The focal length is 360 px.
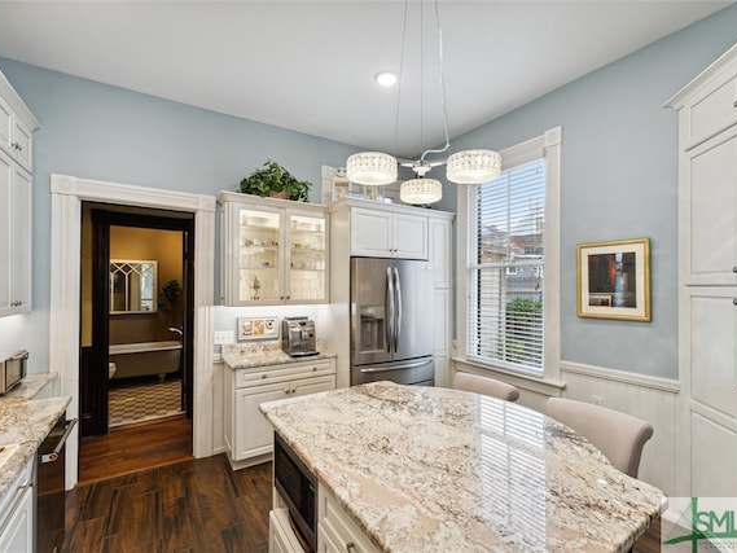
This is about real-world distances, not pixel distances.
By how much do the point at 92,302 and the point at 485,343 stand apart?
4111 millimetres

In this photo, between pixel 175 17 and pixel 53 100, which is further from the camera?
pixel 53 100

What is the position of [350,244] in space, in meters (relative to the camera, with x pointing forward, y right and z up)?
(3.31, -0.16, 0.30)

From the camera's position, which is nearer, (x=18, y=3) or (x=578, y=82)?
(x=18, y=3)

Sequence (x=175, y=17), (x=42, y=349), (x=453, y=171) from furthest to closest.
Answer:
1. (x=42, y=349)
2. (x=175, y=17)
3. (x=453, y=171)

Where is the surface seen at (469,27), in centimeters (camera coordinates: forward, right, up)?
(221, 64, 156)

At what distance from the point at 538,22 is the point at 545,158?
1085 millimetres

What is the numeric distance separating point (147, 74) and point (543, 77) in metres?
3.06

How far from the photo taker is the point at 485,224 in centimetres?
362

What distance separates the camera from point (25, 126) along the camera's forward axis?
253cm

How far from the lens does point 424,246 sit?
12.4 ft

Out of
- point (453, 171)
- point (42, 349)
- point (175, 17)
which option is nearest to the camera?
point (453, 171)

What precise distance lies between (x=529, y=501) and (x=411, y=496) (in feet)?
1.12

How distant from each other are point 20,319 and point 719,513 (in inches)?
178

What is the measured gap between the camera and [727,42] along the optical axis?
200 centimetres

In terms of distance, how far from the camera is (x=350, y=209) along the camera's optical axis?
10.9ft

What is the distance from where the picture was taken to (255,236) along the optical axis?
11.1 ft

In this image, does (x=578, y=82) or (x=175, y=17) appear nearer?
(x=175, y=17)

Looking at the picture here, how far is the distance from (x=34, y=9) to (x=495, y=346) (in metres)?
4.14

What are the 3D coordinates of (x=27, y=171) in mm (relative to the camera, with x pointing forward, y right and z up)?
(2579, -2386, 737)

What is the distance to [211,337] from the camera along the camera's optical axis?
3285 mm

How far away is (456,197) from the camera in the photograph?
392 centimetres

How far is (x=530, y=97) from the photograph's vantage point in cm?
302
